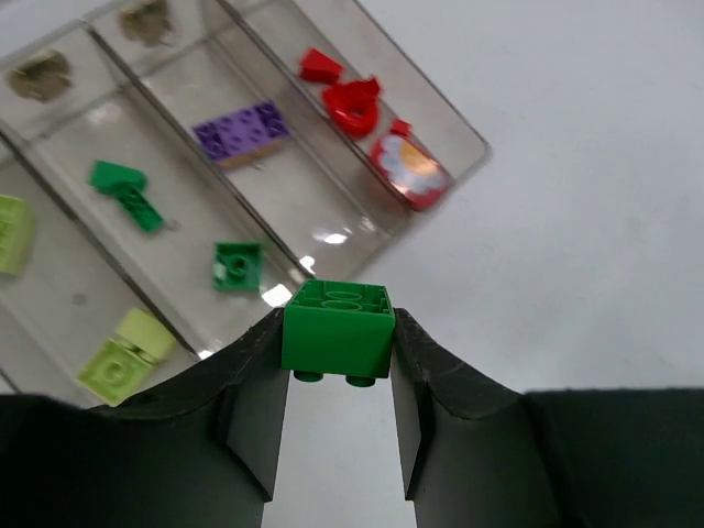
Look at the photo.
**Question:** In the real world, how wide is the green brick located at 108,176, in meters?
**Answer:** 0.020 m

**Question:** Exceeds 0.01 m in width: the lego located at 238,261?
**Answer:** yep

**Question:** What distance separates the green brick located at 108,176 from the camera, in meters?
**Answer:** 0.290 m

